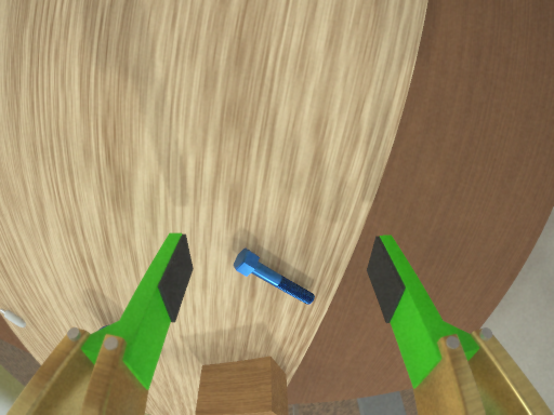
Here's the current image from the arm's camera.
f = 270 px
Are the camera and the bolt seen at (252,265) separated by more than 7 cm? (Y/N)
=> Y
depth from camera for the block seen at (242,388)
Reply in plain English.
=> Maybe 18.3 cm.
How far is the spot at pixel (219,41) from where the picture was taken? Reply in plain English.
=> It's about 9.4 cm away.
What's the depth of the plug seen at (13,318) in this frame? Reply in plain English.
=> 18.7 cm.
